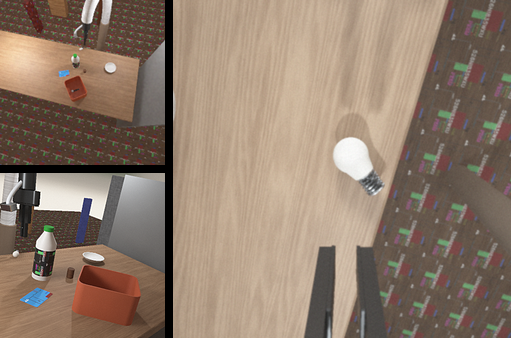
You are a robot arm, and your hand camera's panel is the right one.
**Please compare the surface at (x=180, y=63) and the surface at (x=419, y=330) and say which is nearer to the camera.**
surface at (x=180, y=63)

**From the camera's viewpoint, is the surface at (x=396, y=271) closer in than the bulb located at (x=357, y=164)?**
no

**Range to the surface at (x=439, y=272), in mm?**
1065

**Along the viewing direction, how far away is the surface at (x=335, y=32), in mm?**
157

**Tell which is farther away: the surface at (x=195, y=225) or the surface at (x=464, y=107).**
surface at (x=464, y=107)

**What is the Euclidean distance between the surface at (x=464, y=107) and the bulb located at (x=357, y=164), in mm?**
878

